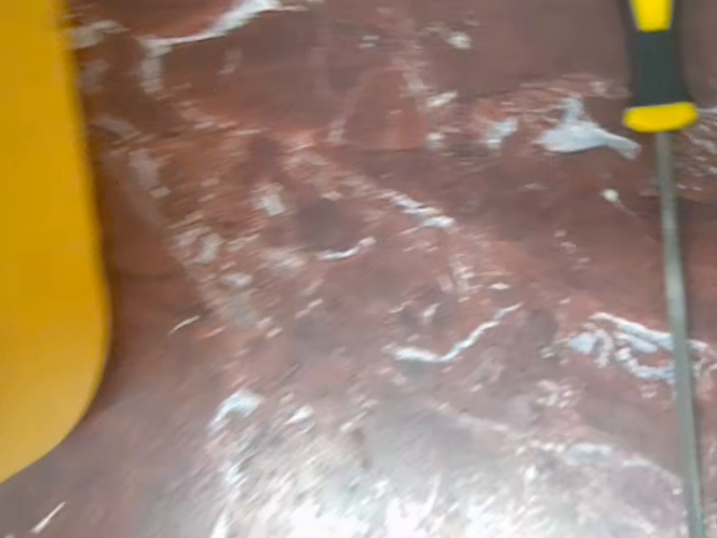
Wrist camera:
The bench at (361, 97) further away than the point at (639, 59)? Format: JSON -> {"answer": true}
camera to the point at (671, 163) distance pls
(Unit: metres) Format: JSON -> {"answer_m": 0.176}
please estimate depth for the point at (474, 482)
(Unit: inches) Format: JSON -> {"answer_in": 8.0}
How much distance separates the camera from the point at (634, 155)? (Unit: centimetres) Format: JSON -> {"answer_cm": 18.0}
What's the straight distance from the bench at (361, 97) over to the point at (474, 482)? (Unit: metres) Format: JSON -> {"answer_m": 0.104}
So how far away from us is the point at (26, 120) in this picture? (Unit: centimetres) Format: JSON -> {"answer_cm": 20.7}
